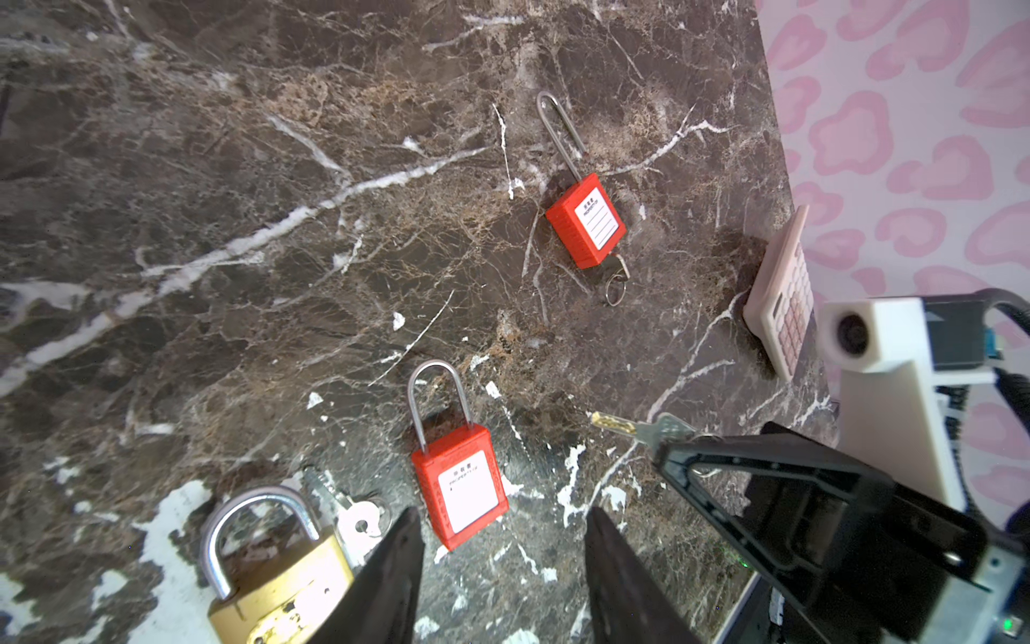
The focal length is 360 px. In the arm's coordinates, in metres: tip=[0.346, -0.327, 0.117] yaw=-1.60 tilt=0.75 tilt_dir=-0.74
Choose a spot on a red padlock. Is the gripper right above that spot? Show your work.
Red padlock: pixel (456, 463)
Going straight down, the gripper lands at: (387, 443)
Error right in the image ~ 0.029 m
Error up in the image ~ -0.009 m
Image right, in the arm's axes = (cos(yaw), sin(yaw)) = (cos(-1.60), sin(-1.60)) = (-0.029, -1.000)
Image up, in the arm's axes = (-sin(yaw), cos(yaw)) = (1.000, -0.029)
Move = error right * image right + error up * image up = 0.029 * (-0.029, -1.000) + (-0.009) * (1.000, -0.029) = (-0.010, -0.029) m
New position = tip + move = (0.346, -0.327) + (-0.010, -0.029) = (0.336, -0.356) m
Length of the move = sqrt((-0.010)**2 + (-0.029)**2) = 0.031 m
Lined up (within 0.02 m)? 0.031 >= 0.02, so no
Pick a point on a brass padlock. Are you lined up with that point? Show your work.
Brass padlock: pixel (284, 600)
Going straight down, the gripper lands at: (387, 443)
Error right in the image ~ -0.044 m
Error up in the image ~ -0.050 m
Image right, in the arm's axes = (cos(yaw), sin(yaw)) = (cos(-1.60), sin(-1.60)) = (-0.029, -1.000)
Image up, in the arm's axes = (-sin(yaw), cos(yaw)) = (1.000, -0.029)
Move = error right * image right + error up * image up = -0.044 * (-0.029, -1.000) + (-0.050) * (1.000, -0.029) = (-0.049, 0.045) m
New position = tip + move = (0.346, -0.327) + (-0.049, 0.045) = (0.297, -0.282) m
Length of the move = sqrt((-0.049)**2 + 0.045**2) = 0.067 m
Lined up (within 0.02 m)? 0.067 >= 0.02, so no
